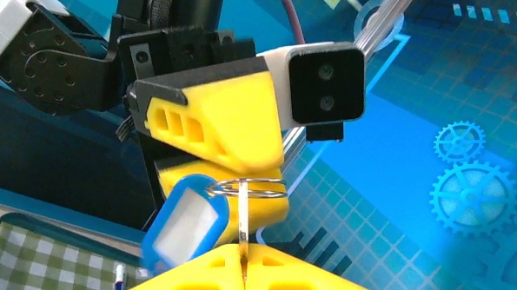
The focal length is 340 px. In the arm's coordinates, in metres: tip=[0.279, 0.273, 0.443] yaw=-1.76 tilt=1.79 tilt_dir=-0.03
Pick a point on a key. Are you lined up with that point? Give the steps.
Key: at (182, 224)
Spot straight below the gripper: below the picture
Offset right in the picture ≈ -0.015 m
Offset up in the picture ≈ 0.038 m
Picture right, in the arm's axes = (cos(yaw), sin(yaw)) = (cos(-1.76), sin(-1.76)) = (-0.188, -0.982)
Picture up, in the arm's axes = (-sin(yaw), cos(yaw)) = (0.982, -0.188)
Move = offset right × picture right + offset up × picture up = -0.015 × (-0.188, -0.982) + 0.038 × (0.982, -0.188) = (0.040, 0.008) m
Goal = tip + move = (0.279, 0.273) + (0.040, 0.008) = (0.319, 0.281) m
Length of the move = √(0.040² + 0.008²) = 0.041 m
Lined up (within 0.02 m)? 0.041 ≥ 0.02, so no
